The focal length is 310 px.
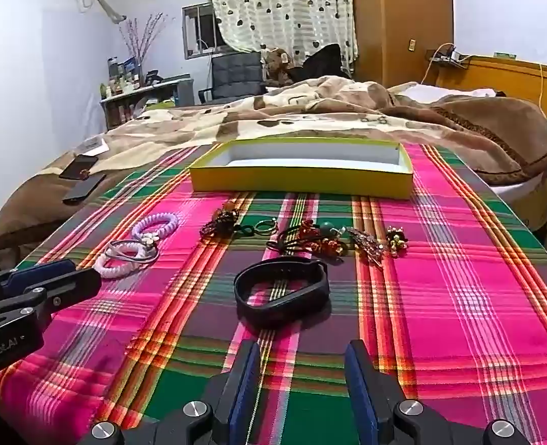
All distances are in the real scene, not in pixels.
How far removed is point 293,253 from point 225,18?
286.9 cm

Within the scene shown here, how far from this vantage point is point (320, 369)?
15.6 cm

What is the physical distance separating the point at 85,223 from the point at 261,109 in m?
1.06

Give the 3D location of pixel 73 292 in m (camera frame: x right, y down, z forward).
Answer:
(-0.121, 0.036, 0.155)

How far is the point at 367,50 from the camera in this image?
7.053 ft

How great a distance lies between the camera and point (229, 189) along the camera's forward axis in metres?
0.40

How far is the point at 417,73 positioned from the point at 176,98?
6.119 ft

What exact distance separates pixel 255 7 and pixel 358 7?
0.89m

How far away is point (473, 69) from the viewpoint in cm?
146.2

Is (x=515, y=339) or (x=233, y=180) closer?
(x=515, y=339)

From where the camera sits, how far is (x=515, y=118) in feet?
2.35

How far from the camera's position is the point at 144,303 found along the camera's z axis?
21.9 centimetres

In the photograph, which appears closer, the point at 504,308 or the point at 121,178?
the point at 504,308

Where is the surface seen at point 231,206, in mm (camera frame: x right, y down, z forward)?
(-48, -19, 353)

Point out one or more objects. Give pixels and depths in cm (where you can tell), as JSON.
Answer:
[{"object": "dark bead bracelet", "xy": [221, 223]}, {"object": "shallow yellow box", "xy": [302, 179], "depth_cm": 36.6}, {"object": "pink coil hair tie", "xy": [120, 263]}, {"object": "purple coil hair tie", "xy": [158, 224]}, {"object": "black wristband", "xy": [282, 288]}]

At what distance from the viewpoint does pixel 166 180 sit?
476 mm

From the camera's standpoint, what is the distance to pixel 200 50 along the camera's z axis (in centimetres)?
258.6

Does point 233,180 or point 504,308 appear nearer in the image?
point 504,308
